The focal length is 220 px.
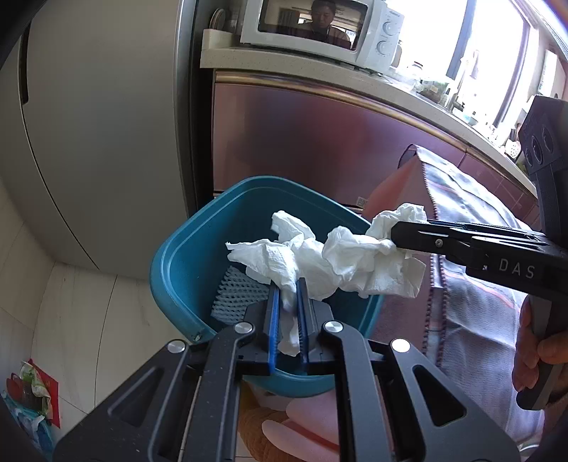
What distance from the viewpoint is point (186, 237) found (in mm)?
195

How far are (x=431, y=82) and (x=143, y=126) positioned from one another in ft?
3.807

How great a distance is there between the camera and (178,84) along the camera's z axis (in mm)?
282

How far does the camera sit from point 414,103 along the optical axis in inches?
15.09

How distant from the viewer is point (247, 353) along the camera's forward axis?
68mm

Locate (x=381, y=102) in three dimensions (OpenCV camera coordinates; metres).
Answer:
(0.212, -0.286, 0.396)

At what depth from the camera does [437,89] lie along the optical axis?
0.703 m

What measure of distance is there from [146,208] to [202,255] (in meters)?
0.357

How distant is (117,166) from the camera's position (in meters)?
0.365

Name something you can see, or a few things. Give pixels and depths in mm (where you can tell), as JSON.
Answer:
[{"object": "open teal trash bin", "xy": [177, 256], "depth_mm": 186}, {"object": "white microwave", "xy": [319, 28]}, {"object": "grey foam net", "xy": [238, 295]}, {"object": "fridge", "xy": [88, 124]}, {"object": "crumpled white paper tissue", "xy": [333, 261], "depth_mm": 123}]

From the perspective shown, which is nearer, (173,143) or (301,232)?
(301,232)

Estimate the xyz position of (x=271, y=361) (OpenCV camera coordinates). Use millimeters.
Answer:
(-5, 45, 66)

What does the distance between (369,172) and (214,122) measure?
40.9cm

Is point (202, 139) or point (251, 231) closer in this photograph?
point (251, 231)

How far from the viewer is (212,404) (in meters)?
0.041

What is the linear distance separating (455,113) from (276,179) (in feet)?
4.028

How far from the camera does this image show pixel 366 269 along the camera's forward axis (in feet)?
0.424

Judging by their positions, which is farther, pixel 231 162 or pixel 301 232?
pixel 231 162
